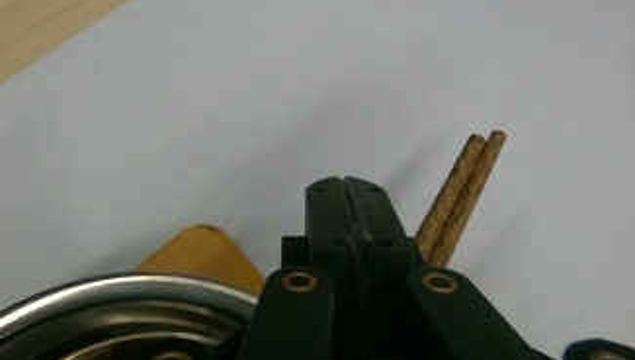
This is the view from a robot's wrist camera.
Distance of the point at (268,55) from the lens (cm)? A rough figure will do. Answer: Estimated at 20 cm.
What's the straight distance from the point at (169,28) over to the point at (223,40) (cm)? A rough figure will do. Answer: I get 3 cm.
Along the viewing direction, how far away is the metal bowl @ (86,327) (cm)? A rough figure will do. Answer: About 9 cm from the camera.
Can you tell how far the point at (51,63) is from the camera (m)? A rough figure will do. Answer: About 0.19 m.
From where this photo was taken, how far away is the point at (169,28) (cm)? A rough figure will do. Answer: Roughly 20 cm from the viewpoint.
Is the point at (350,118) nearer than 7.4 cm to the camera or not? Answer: No.
